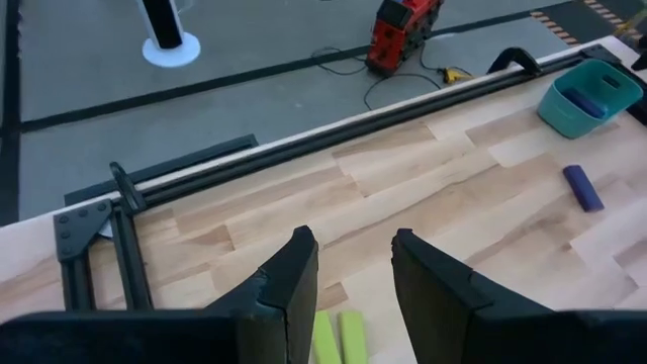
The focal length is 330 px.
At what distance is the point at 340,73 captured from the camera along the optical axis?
1.81m

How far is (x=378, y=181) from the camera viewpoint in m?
0.48

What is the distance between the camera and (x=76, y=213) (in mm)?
383

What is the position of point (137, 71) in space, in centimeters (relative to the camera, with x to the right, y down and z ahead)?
(-97.5, -59.0, 168.0)

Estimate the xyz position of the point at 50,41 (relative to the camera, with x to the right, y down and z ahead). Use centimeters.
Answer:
(-147.8, -76.6, 173.3)

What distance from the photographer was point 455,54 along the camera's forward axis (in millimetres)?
2014

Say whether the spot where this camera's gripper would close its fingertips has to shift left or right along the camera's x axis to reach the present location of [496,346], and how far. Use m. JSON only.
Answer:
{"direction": "right", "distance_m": 0.017}

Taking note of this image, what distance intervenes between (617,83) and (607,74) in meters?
0.02

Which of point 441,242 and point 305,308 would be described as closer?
point 305,308

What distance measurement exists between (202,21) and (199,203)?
74.43 inches

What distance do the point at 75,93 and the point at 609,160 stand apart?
202.0 cm

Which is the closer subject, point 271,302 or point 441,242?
point 271,302

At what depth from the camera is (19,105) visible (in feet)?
4.95

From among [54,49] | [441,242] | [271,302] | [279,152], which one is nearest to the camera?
[271,302]

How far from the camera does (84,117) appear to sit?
150.7 centimetres

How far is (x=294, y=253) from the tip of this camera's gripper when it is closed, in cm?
3.1

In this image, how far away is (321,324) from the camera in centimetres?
35.9

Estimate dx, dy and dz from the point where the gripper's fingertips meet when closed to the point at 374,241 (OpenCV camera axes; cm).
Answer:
(5.3, 5.4, 31.8)

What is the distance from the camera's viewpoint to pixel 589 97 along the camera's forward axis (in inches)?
24.09

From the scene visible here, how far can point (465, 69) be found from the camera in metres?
1.95

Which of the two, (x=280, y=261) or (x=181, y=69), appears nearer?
(x=280, y=261)

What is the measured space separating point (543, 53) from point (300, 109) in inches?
65.90

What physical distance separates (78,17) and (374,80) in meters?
1.73

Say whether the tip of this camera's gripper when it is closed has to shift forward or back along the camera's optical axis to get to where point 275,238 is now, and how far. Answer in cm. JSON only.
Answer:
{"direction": "forward", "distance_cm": 30.7}

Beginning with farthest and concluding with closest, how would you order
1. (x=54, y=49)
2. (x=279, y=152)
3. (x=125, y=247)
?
(x=54, y=49)
(x=279, y=152)
(x=125, y=247)

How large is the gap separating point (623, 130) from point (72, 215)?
868 mm

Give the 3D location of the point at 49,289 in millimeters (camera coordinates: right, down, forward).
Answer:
(-300, 113, 350)
